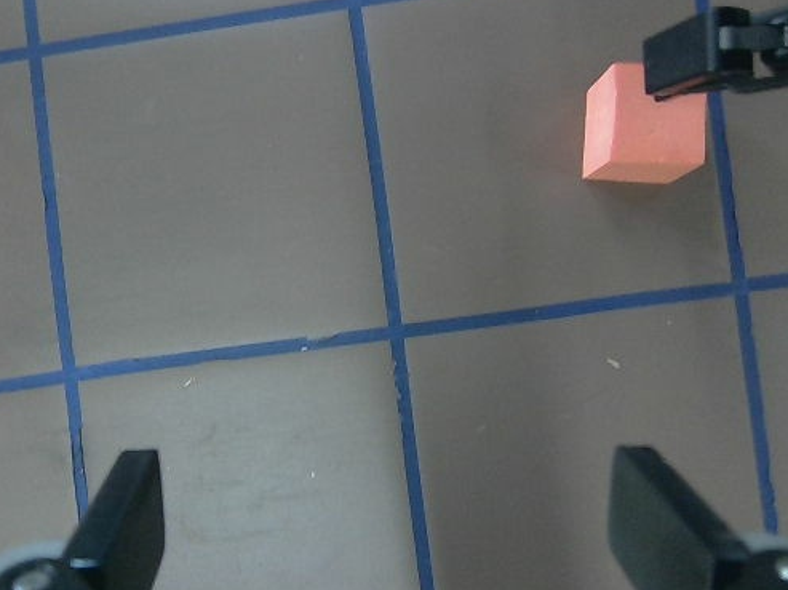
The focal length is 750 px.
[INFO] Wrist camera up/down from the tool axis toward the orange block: up
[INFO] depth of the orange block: 45.9 cm
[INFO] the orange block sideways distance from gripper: right: 17.3 cm
